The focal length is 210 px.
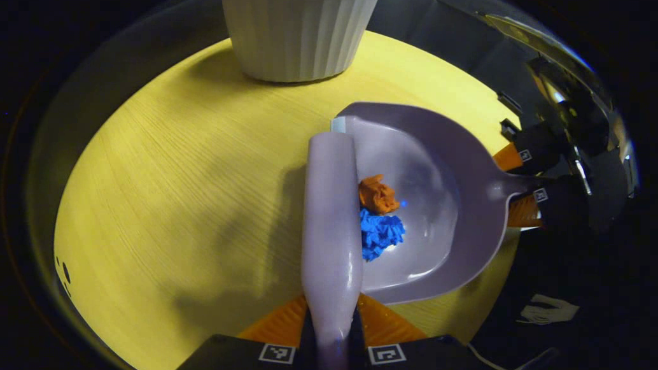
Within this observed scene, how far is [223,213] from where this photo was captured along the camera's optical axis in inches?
6.74

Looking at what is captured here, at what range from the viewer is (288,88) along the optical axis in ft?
0.797

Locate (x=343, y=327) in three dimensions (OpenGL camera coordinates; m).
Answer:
(0.007, -0.084, -0.083)

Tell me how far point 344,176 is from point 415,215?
89mm

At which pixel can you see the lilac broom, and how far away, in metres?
(330, 225), 0.116 metres

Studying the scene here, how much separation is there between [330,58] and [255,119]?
129 millimetres

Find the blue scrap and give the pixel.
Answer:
(380, 232)

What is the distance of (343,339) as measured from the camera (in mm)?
77

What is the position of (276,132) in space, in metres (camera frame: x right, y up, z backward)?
(-0.057, 0.066, -0.212)

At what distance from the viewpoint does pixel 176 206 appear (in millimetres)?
168

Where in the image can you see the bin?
(299,24)

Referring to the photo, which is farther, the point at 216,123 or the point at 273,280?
the point at 216,123

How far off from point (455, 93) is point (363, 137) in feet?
0.813

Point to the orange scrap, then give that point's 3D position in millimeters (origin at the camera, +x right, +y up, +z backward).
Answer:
[377, 195], at (39, -9, -158)

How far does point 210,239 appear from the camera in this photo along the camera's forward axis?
0.523 ft

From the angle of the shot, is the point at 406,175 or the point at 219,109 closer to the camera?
the point at 406,175

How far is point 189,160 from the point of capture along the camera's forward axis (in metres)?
0.190

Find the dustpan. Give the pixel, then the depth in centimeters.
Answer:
(436, 225), 17.1 centimeters

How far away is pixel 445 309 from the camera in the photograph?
0.473 feet

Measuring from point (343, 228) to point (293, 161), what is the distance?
109mm

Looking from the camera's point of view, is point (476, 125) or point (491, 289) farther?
point (476, 125)

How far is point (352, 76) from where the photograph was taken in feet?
0.875
